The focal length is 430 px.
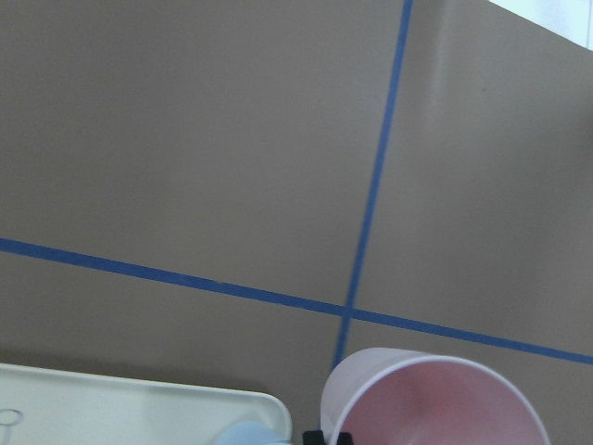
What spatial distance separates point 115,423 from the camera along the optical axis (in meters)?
0.34

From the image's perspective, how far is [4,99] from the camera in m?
0.34

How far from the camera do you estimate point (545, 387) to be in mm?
492

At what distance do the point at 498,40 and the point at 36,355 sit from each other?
1.899 ft

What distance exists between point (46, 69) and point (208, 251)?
0.662 feet

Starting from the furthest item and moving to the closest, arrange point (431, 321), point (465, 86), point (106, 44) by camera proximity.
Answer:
1. point (465, 86)
2. point (431, 321)
3. point (106, 44)

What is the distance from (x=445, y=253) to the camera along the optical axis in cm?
46.5

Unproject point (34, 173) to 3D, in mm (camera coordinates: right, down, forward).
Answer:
(-211, -41, 346)

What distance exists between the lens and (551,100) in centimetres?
53.6

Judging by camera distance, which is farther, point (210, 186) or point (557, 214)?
point (557, 214)

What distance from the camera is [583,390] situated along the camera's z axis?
1.676ft

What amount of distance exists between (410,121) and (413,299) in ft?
0.62

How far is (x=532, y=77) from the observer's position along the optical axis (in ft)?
1.74

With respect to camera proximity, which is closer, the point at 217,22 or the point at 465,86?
the point at 217,22

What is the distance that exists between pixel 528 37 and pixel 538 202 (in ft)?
0.68

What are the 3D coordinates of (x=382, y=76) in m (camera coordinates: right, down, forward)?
(0.091, -0.159, 0.460)

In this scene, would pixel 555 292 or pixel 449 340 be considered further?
pixel 555 292

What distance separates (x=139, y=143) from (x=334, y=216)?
0.19 meters

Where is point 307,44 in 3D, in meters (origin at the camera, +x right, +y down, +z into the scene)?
(0.010, -0.183, 0.435)

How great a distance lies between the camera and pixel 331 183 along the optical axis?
42.9 centimetres

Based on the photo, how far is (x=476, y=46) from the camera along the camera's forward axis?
505 millimetres

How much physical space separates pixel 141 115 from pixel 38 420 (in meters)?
0.26

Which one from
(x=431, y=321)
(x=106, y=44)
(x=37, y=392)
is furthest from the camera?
(x=431, y=321)
